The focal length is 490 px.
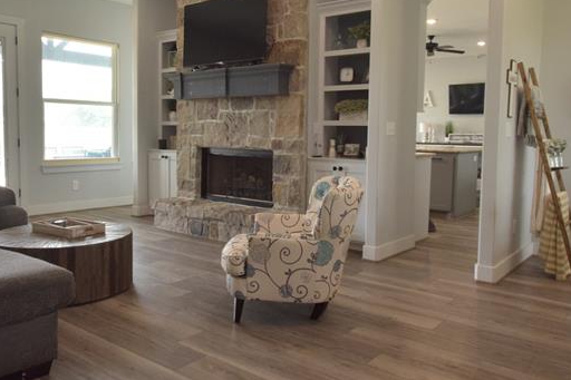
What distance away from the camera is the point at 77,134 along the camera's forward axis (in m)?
6.82

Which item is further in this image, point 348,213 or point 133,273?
point 133,273

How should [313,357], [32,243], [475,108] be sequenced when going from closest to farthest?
[313,357], [32,243], [475,108]

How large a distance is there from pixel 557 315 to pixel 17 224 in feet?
13.7

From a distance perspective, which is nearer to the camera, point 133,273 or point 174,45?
point 133,273

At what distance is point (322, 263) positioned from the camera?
9.63ft

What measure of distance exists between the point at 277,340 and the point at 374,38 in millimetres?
2742

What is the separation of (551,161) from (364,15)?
7.37 feet

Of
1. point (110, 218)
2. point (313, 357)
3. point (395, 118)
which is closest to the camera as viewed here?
point (313, 357)

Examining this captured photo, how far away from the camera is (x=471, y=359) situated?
2.64 meters

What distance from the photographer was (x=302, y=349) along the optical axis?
2.70 meters

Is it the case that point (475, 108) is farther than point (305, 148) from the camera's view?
Yes

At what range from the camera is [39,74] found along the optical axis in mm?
6245

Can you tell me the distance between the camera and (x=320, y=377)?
2400mm

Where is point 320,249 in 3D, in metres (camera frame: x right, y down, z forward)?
(0.20, 0.34, 2.91)

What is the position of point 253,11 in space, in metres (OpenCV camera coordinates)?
(-0.34, -1.87, 5.00)

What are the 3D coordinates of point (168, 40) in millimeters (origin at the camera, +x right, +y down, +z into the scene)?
(-1567, -2005, 6387)

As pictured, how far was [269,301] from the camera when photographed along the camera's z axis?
10.1 ft

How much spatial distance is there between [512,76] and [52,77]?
18.4 ft

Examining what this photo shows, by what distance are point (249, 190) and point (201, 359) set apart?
3178 mm

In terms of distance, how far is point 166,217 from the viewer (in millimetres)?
5716

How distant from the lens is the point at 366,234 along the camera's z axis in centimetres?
458

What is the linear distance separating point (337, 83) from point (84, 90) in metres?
3.84
